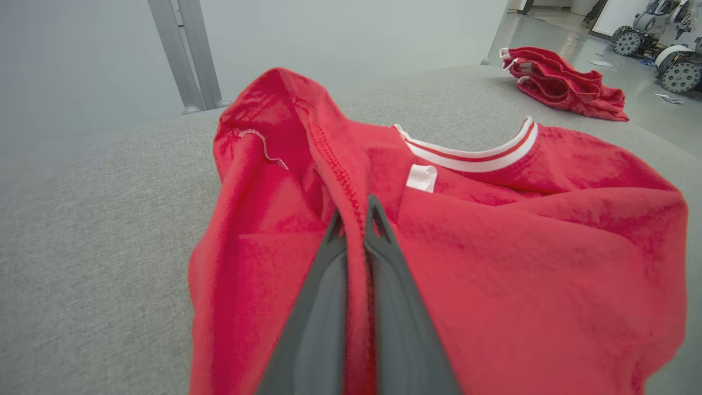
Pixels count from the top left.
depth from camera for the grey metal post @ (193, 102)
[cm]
55.2 cm.

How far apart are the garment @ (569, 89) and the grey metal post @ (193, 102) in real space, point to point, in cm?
65.6 cm.

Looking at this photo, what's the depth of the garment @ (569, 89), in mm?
350 mm.

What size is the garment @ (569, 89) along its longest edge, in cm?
19.2 cm.

